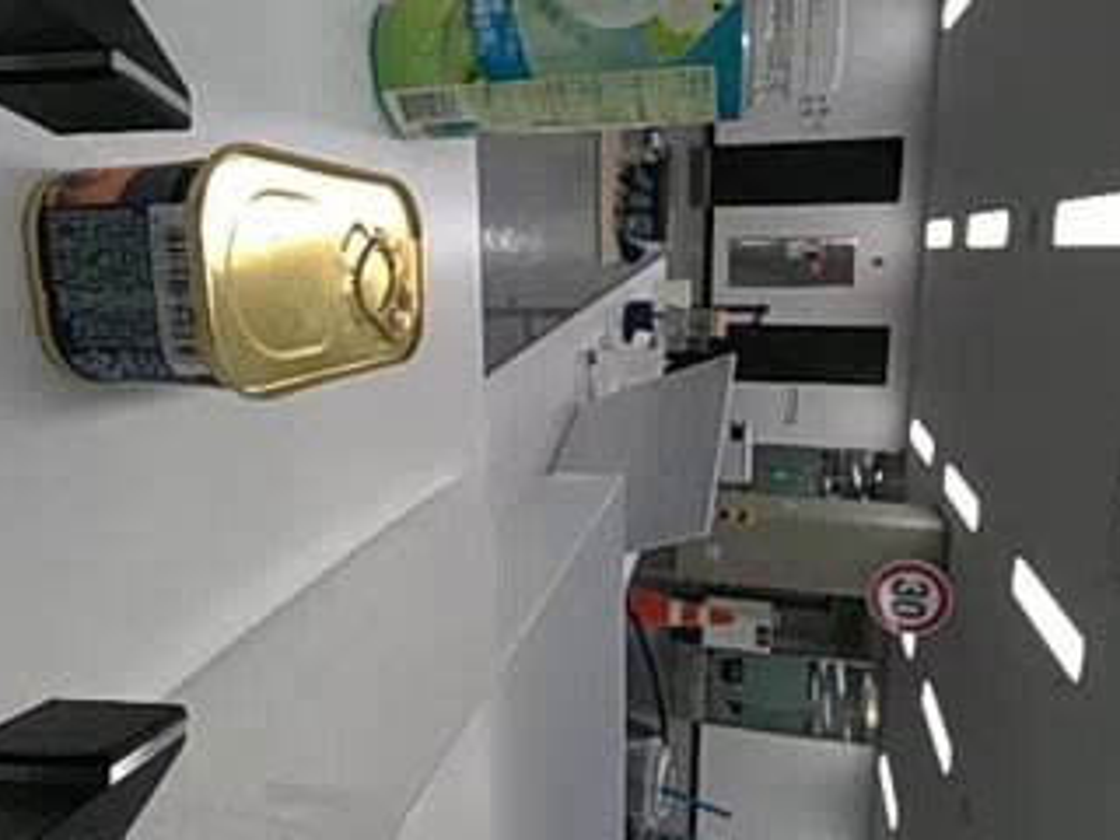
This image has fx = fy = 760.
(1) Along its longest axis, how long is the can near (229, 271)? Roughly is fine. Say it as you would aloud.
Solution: eleven centimetres
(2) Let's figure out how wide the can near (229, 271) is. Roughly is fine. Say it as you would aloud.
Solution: five centimetres
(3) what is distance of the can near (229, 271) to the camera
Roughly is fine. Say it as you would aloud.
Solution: sixteen centimetres
